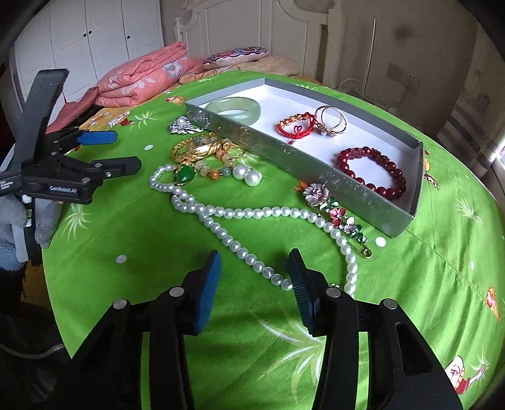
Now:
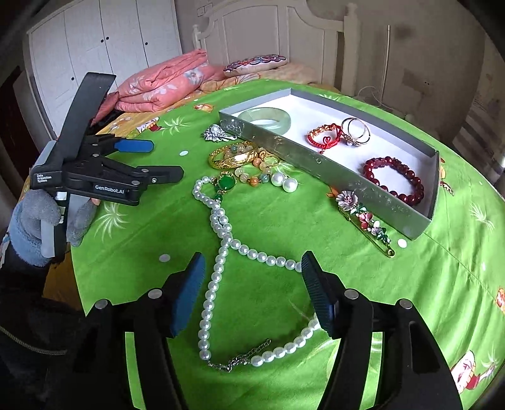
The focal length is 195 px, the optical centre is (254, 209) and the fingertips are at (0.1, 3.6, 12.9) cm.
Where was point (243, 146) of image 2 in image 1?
[207, 137]
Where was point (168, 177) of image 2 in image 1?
[124, 170]
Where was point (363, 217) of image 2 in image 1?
[334, 213]
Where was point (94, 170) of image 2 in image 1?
[48, 171]
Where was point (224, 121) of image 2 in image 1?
[191, 113]
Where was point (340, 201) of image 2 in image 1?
[308, 194]
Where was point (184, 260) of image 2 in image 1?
[141, 262]
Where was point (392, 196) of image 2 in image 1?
[369, 190]
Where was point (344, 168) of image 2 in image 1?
[314, 159]
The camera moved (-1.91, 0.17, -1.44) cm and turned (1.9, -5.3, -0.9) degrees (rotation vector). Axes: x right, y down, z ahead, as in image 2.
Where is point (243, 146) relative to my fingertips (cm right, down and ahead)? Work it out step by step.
In image 1: (207, 137)
Lens distortion: too large to triangulate
Estimated depth ≈ 22.6 cm
Right of the camera ≈ -1.2 cm
Down from the camera ≈ -7.6 cm
Offset = (right, down, depth) - fingertips = (-1.2, -7.6, 22.6) - (0.1, 3.6, 12.9) = (-1.3, -11.2, 9.7) cm
Between the fingers? no
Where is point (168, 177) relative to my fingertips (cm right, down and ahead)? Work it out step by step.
In image 1: (124, 170)
Lens distortion: too large to triangulate
Estimated depth ≈ 17.9 cm
Right of the camera ≈ -8.5 cm
Down from the camera ≈ -3.1 cm
Offset = (right, down, depth) - fingertips = (-8.5, -3.1, 17.9) - (0.1, 3.6, 12.9) = (-8.6, -6.7, 5.0) cm
Between the fingers? no
